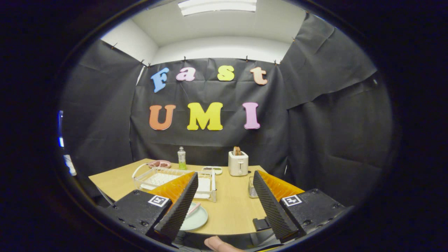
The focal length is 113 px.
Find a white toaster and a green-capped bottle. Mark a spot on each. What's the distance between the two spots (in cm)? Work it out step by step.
White toaster: pixel (238, 163), depth ≈ 73.6 cm
Green-capped bottle: pixel (182, 158), depth ≈ 79.1 cm
Gap across the image ≈ 42.7 cm
Depth gap = 79.1 - 73.6 = 5.5 cm
Straight-line distance = √(gap across the image² + depth gap²) = √(42.7² + 5.5²) = 43.1 cm
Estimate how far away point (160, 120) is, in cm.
104.6
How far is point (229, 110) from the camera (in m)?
1.152
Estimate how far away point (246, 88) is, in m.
1.176
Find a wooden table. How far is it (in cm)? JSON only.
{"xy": [230, 210], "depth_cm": 33.0}
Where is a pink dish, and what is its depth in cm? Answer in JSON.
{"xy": [159, 163], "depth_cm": 82.0}
